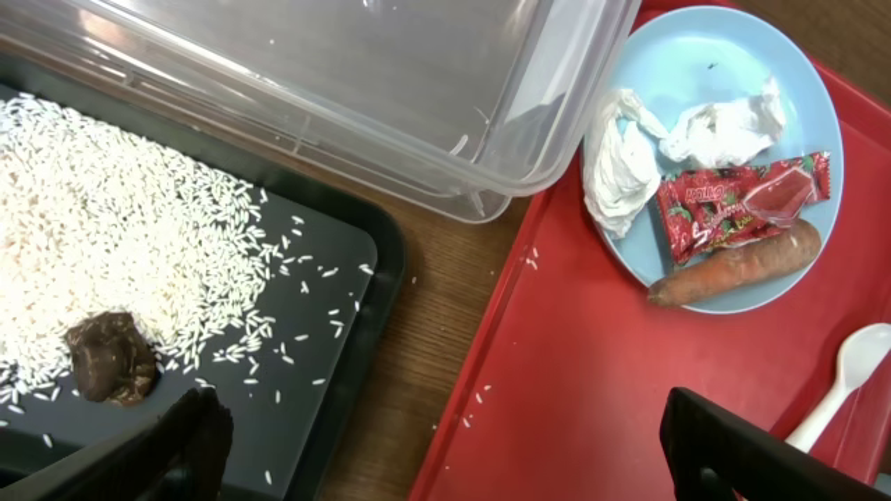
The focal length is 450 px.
Query: If I pad the canvas so the light blue plate located at 703,54 ends up centred, which side needs the extra padding, right or left? Answer in JSON.
Result: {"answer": "right"}
Query: Should a rope on the red wrapper be pulled leftwards to centre it in the frame? Answer in JSON.
Result: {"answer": "yes"}
Query: If I slice the image with a vertical cut through the gripper, which piece, left or right, would not contain the red wrapper? Answer in JSON.
Result: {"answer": "left"}
Query: Splitting the photo down the middle, which half would be wrong to throw away if the part of the light blue plate located at 703,54 is needed, right or left? Answer in JSON.
Result: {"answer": "right"}
